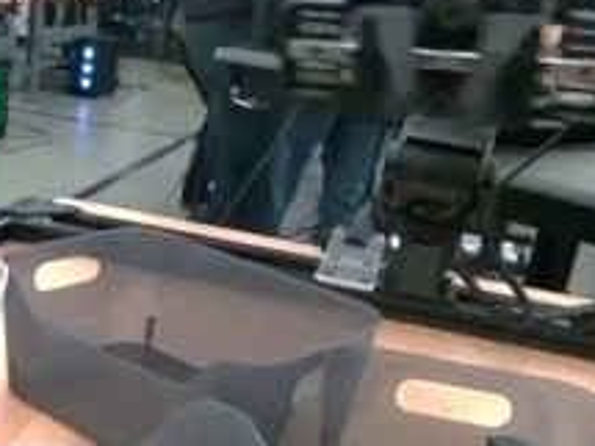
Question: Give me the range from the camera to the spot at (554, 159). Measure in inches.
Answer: 53 in

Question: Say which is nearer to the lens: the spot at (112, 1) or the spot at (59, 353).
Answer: The spot at (59, 353)

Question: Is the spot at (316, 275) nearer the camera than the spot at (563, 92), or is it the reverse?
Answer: The spot at (563, 92)

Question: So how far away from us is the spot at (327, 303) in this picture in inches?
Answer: 21 in

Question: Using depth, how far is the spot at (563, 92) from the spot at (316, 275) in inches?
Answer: 12 in

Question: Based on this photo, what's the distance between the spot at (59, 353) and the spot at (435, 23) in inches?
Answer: 11 in

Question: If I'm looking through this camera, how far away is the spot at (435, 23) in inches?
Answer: 20 in

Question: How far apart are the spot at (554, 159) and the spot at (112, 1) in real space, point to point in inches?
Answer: 158 in

